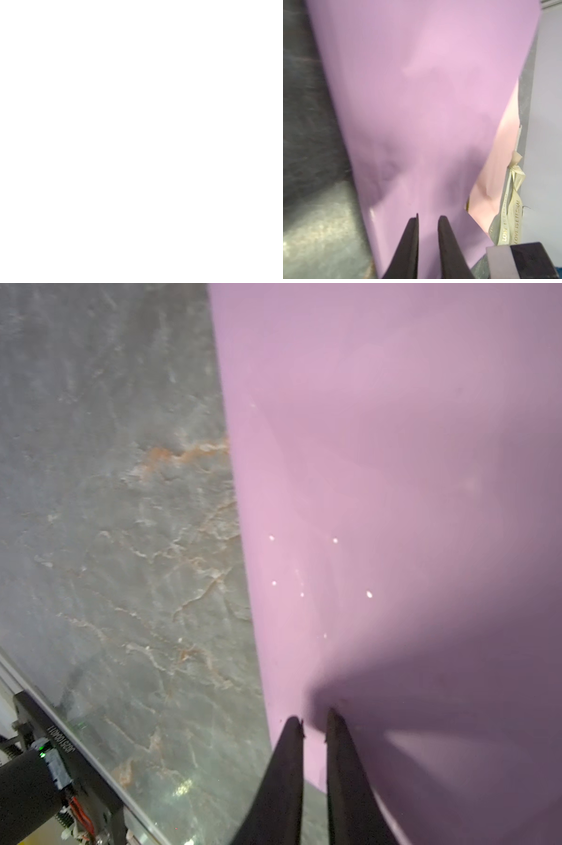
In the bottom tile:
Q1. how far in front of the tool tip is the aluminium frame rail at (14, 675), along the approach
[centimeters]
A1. 20.4 centimeters in the pointing direction.

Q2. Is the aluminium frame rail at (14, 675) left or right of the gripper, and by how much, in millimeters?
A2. 335 millimeters to the left, more or less.

